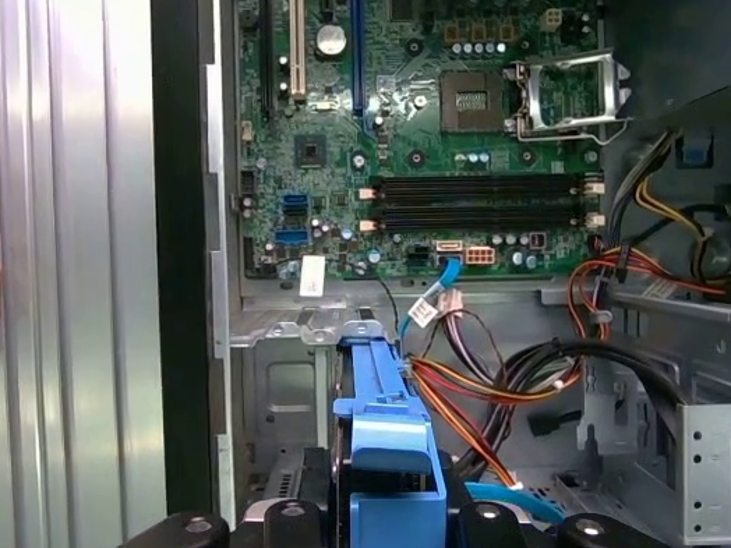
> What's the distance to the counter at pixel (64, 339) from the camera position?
Somewhere near 389 mm.
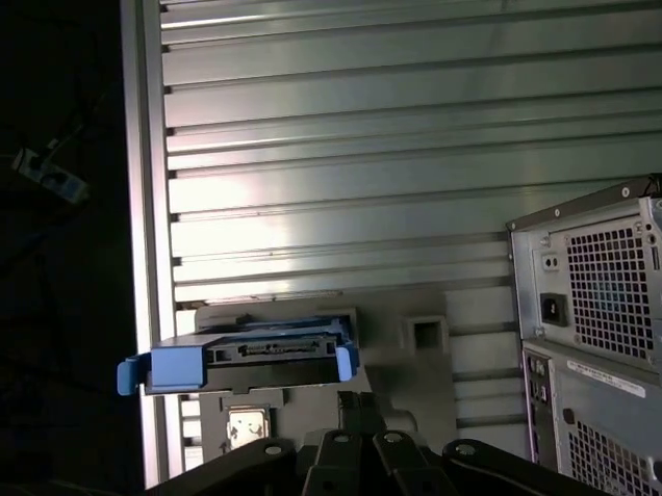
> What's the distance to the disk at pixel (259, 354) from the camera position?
Somewhere near 206 mm.
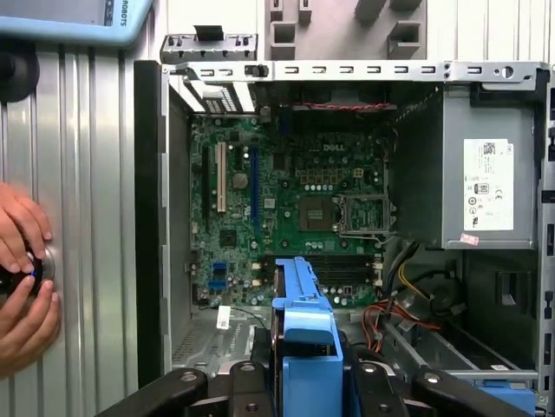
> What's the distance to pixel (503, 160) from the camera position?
Somewhere near 289 mm.
